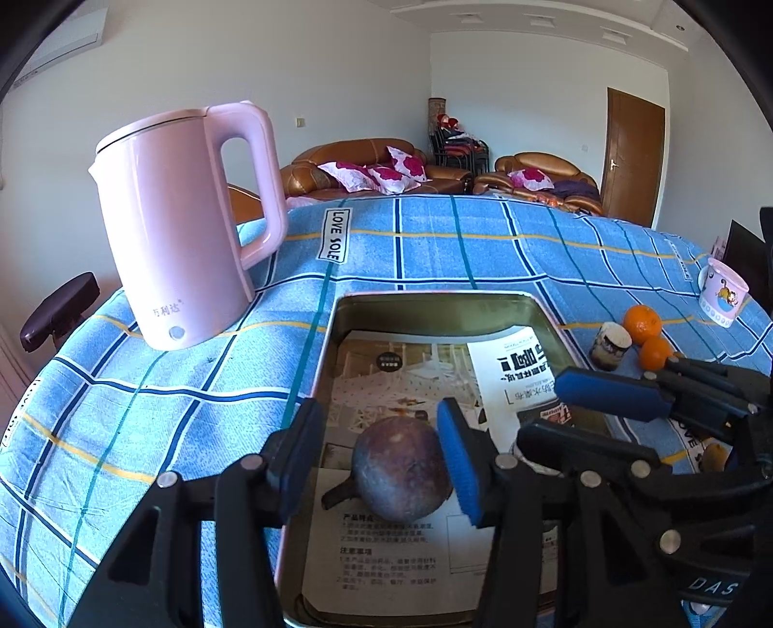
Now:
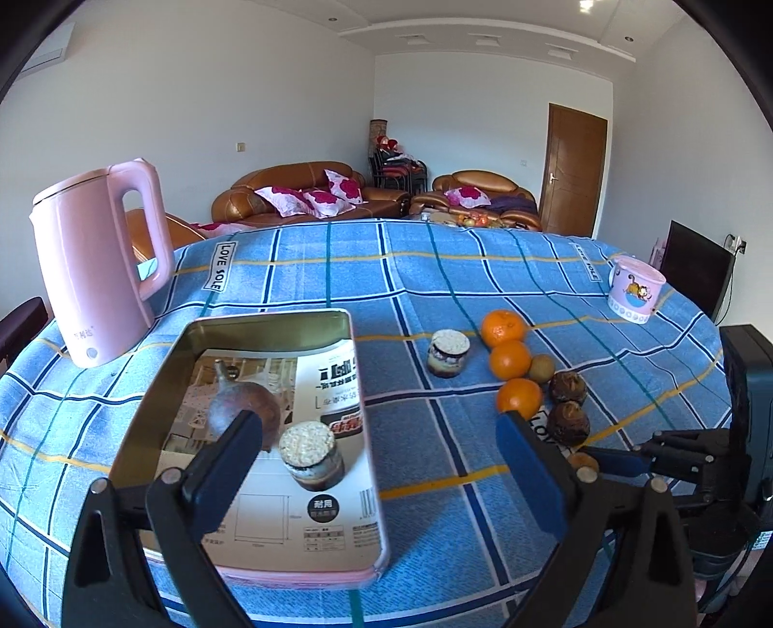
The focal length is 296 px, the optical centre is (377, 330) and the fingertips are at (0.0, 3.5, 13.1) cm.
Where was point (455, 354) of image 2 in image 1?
[623, 347]
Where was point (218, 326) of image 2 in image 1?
[372, 304]
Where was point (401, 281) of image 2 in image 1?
[539, 266]
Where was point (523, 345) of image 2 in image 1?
[662, 341]
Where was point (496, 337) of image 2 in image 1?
[642, 332]
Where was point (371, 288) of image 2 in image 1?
[511, 269]
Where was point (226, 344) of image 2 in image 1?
[377, 325]
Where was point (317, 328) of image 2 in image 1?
[485, 311]
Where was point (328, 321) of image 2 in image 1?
[501, 304]
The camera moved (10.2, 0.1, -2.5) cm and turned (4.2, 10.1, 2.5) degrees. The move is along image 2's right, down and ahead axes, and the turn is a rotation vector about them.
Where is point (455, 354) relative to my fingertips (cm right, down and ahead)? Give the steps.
Match in image 1: (623, 347)
Lens distortion: too large to triangulate
Depth: about 23.1 cm
Right of the camera = (x - centre x) * depth / focal length = (455 - 377) * 23.1 / 296 = 6.1 cm
Down from the camera = (y - centre y) * depth / focal length = (354 - 330) * 23.1 / 296 = 1.9 cm
Offset = (right, down, depth) - fingertips = (6.1, 1.9, 23.1) - (0.0, 3.5, 13.1) = (6.1, -1.6, 10.0) cm
Between the fingers? no
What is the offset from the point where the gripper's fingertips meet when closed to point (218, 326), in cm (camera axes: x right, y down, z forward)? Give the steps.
Match in image 1: (372, 304)
Lens distortion: too large to triangulate
Depth: about 23.8 cm
Right of the camera: about -14.3 cm
Down from the camera: about -0.3 cm
Offset = (right, down, depth) - fingertips = (-14.3, -0.3, 23.8) - (0.0, 3.5, 13.1) = (-14.3, -3.8, 10.7) cm
Between the fingers? no
